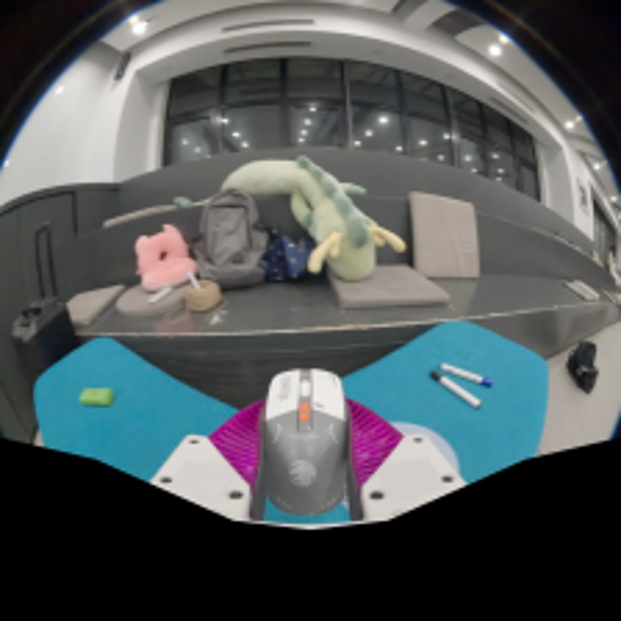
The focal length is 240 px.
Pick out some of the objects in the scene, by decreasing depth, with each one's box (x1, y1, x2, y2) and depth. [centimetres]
1. beige seat cushion: [410, 191, 480, 277], 112.5 cm
2. pink plush pillow: [136, 225, 197, 291], 102.2 cm
3. gray backpack: [191, 189, 269, 288], 98.4 cm
4. beige seat cushion: [327, 266, 449, 310], 93.3 cm
5. green dragon plush toy: [222, 155, 405, 280], 87.3 cm
6. beige seat cushion: [116, 286, 186, 319], 82.5 cm

